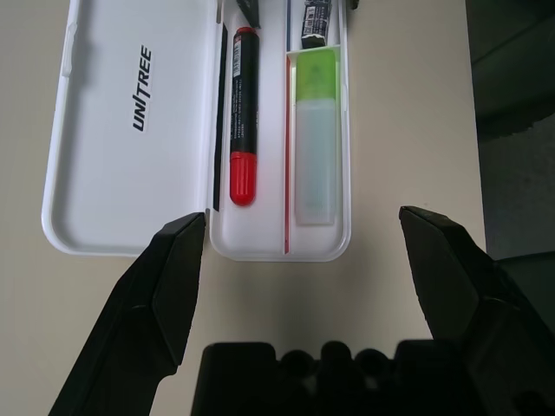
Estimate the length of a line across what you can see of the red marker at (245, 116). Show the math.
Actual span: about 1.6 cm
Opposite edges: (232, 116), (257, 116)
Span in pixels = 257 - 232 = 25 px
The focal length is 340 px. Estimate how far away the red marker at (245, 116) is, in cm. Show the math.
Depth = focal length * actual span / span in pixels = 340 * 1.6 / 25 = 21.8 cm
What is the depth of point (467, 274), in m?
0.080
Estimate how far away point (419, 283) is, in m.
0.108
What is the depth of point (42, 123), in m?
0.273
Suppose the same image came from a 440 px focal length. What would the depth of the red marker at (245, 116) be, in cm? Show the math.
Depth = focal length * actual span / span in pixels = 440 * 1.6 / 25 = 28.2 cm
